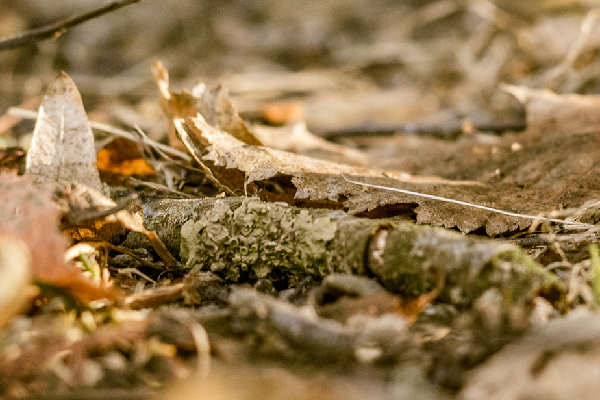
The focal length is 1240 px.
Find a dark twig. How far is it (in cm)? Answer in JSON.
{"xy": [421, 130], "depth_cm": 18.8}
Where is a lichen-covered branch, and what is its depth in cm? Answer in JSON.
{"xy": [342, 249], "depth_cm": 14.0}
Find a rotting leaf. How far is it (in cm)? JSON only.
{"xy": [495, 168], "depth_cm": 16.6}
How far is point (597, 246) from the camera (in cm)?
14.3
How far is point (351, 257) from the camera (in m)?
0.14
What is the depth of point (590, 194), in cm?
15.4
